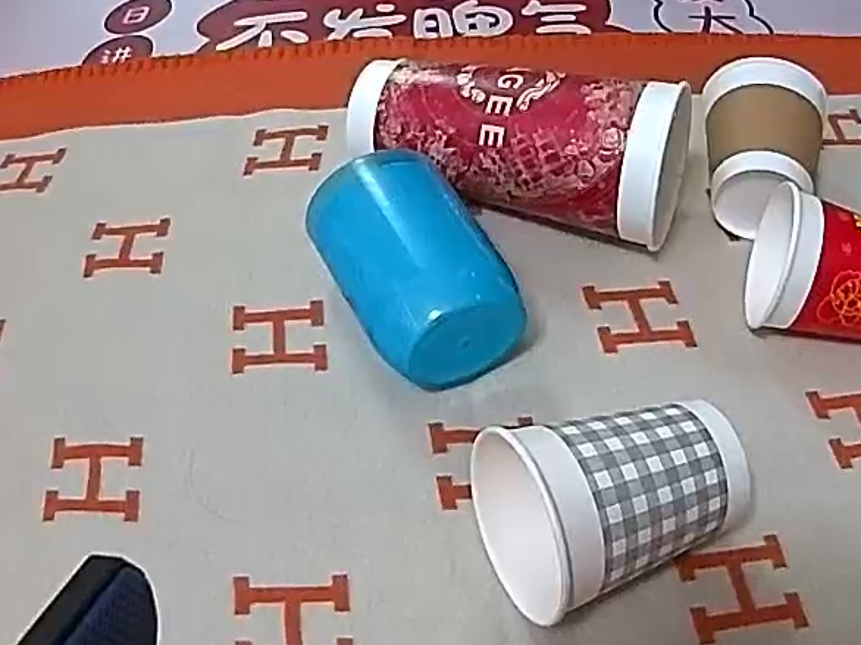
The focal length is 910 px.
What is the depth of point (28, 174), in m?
0.506
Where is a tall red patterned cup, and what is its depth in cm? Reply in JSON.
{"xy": [522, 143], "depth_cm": 43.5}
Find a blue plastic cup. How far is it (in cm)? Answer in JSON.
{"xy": [413, 288], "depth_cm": 37.7}
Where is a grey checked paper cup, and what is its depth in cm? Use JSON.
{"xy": [607, 507], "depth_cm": 29.6}
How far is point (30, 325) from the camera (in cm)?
42.1
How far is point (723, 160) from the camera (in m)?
0.463
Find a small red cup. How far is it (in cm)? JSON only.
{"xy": [838, 282], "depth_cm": 39.2}
